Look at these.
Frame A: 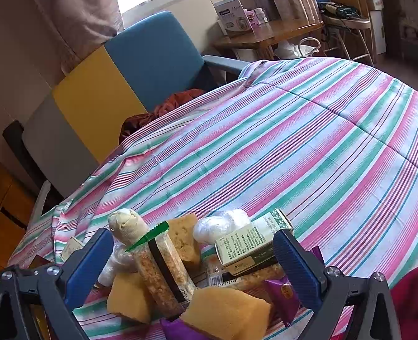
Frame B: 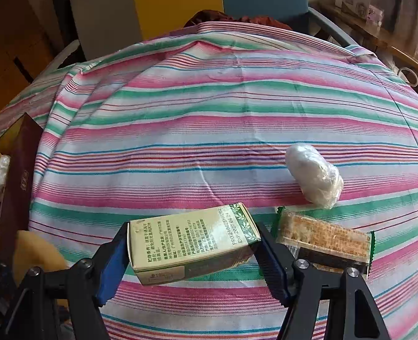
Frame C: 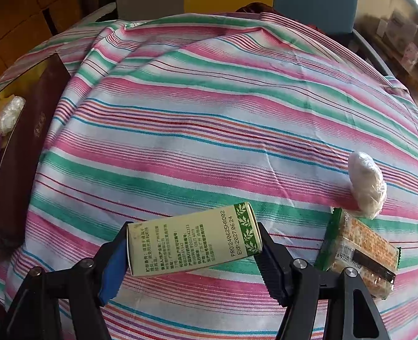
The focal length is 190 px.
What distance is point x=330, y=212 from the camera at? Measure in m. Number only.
0.143
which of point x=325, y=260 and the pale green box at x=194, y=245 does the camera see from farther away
point x=325, y=260
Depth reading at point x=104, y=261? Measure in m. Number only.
0.070
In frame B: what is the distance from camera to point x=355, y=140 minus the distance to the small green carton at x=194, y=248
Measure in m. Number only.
0.102
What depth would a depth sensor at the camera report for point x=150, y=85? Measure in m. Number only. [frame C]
0.201
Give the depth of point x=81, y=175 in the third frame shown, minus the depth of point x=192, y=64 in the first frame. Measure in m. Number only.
-0.675
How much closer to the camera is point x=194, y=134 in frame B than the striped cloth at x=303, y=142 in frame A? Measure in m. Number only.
0.068
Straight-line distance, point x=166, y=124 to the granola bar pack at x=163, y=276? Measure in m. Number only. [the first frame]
0.370
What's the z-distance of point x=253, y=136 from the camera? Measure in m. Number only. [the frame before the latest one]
0.202
